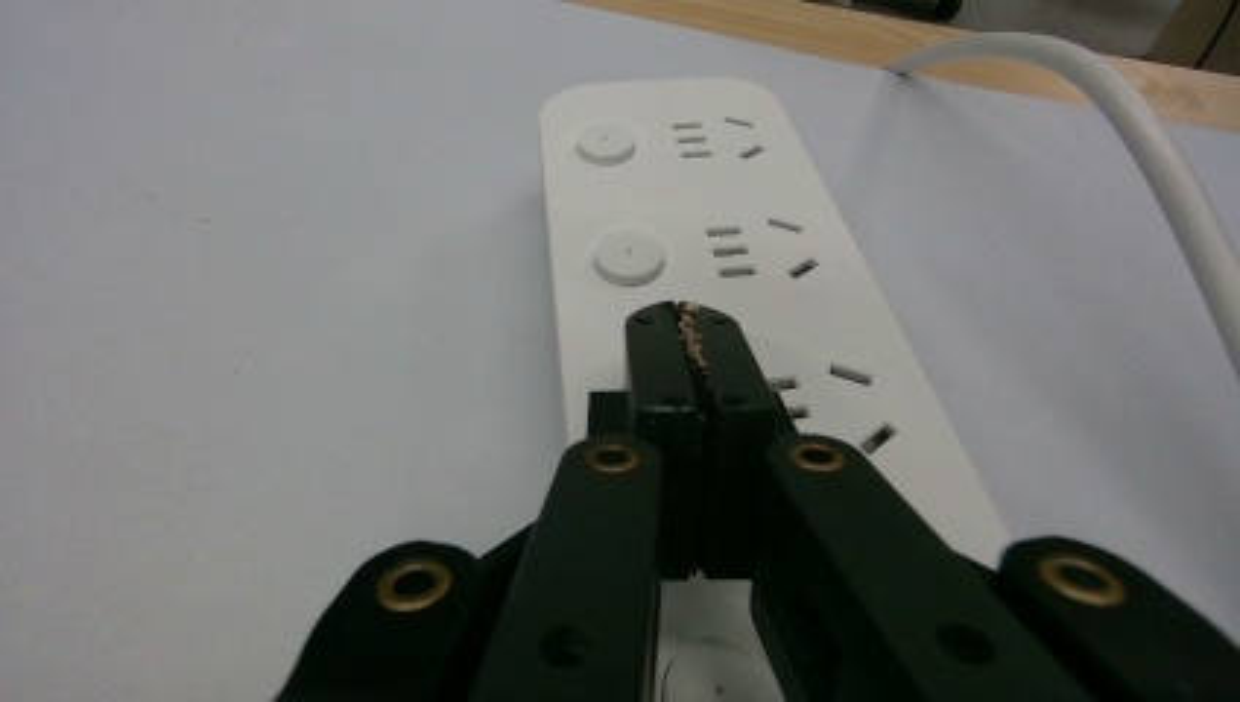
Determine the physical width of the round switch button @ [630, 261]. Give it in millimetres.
14mm.
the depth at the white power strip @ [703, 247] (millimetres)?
134mm.
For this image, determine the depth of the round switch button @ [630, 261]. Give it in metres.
0.128m.
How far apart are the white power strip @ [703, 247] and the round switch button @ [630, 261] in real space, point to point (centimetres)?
1.7cm.
